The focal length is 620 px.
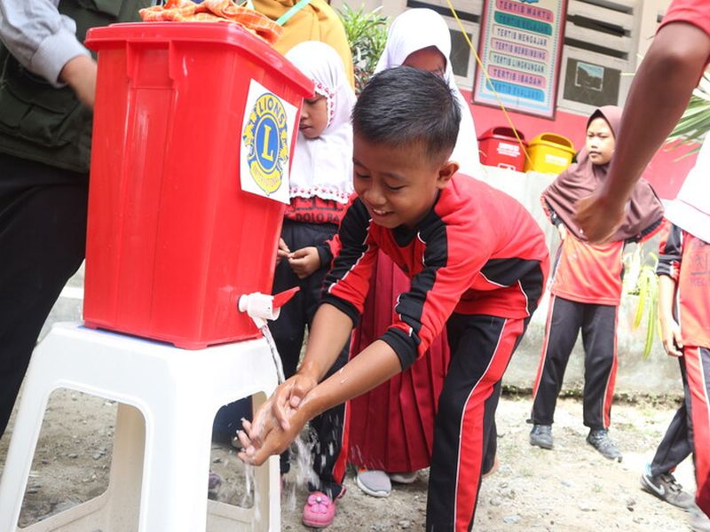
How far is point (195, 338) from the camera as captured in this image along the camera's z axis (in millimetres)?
1251

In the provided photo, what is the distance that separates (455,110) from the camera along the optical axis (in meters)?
1.50

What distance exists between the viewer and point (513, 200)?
191 centimetres

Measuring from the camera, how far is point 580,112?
234 inches

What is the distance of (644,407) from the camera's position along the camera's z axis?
160 inches

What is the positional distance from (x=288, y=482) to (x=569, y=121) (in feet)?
15.8

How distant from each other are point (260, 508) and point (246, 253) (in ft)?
2.14

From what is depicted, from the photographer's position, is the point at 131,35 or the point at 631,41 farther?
the point at 631,41

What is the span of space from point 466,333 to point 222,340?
31.4 inches

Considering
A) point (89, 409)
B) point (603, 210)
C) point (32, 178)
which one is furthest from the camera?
point (89, 409)

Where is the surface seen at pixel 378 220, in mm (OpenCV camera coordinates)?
(56, -108, 1472)

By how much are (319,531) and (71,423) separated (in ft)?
4.03

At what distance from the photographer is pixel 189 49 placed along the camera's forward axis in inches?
47.8

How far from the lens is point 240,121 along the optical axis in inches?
49.6

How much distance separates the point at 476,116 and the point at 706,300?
3679 millimetres

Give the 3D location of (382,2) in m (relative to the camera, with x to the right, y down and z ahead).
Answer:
(0.23, -2.20, 5.18)

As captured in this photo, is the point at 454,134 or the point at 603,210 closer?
the point at 603,210

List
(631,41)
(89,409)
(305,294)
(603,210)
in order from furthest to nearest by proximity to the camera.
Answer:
1. (631,41)
2. (89,409)
3. (305,294)
4. (603,210)

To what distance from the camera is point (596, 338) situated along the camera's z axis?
320 centimetres

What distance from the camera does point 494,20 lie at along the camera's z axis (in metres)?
5.62

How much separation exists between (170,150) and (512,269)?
1.01m

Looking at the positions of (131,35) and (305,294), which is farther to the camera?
(305,294)

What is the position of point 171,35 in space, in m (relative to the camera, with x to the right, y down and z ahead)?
(-0.35, -0.45, 1.21)
